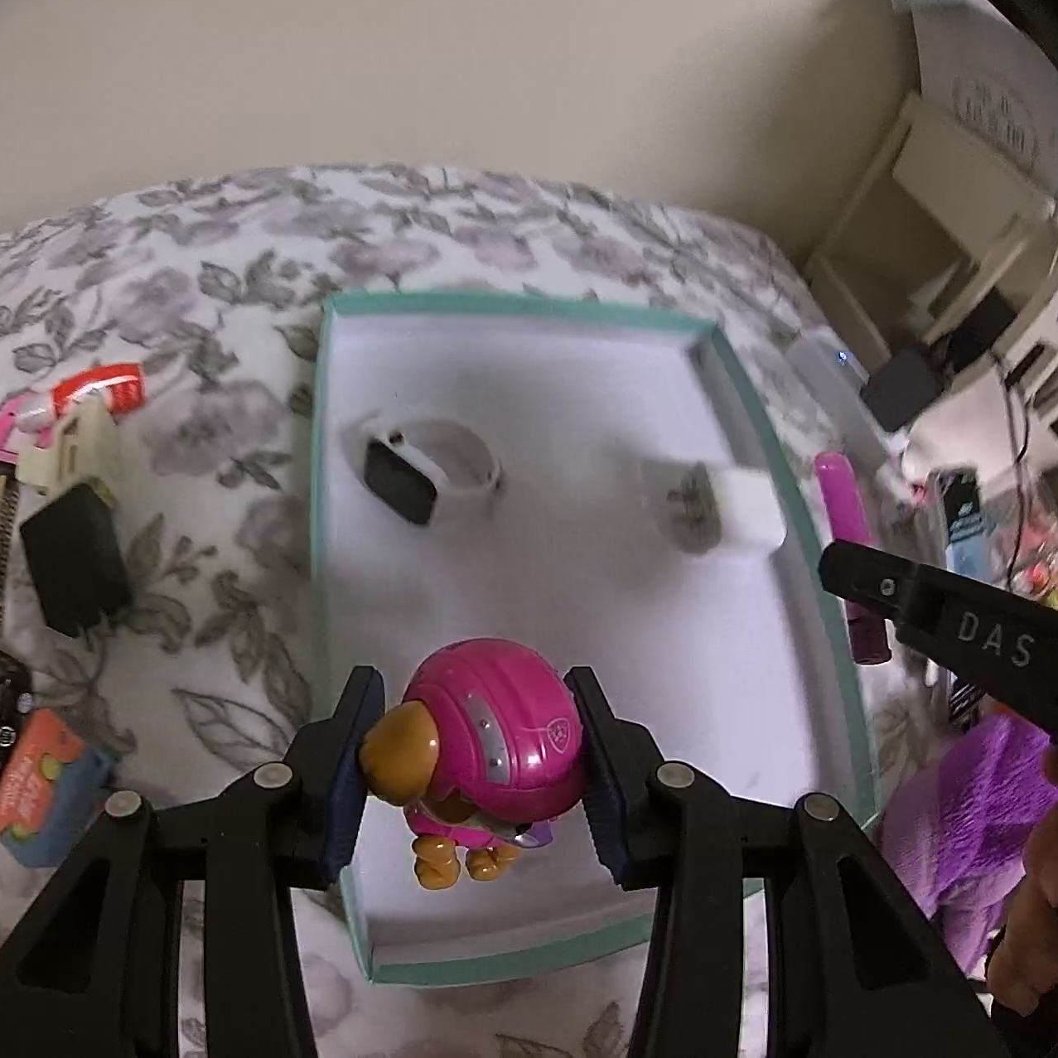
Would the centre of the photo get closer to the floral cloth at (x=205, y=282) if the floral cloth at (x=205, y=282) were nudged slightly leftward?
no
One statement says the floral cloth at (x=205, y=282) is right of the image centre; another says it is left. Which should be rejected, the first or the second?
the first
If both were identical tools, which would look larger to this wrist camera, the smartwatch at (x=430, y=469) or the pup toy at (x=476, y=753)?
the pup toy
